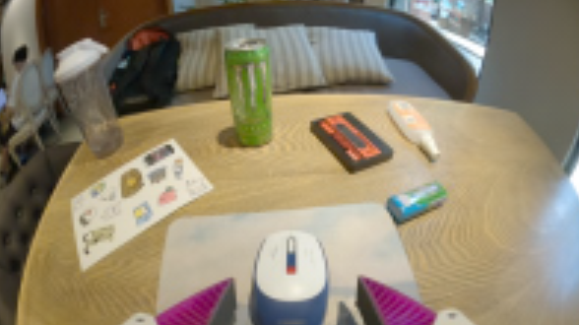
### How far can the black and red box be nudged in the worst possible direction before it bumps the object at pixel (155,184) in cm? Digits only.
17.0

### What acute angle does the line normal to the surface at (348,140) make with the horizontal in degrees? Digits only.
88

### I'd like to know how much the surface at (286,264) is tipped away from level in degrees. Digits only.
7

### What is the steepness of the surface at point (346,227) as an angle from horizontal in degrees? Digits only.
2

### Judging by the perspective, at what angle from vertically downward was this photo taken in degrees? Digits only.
49

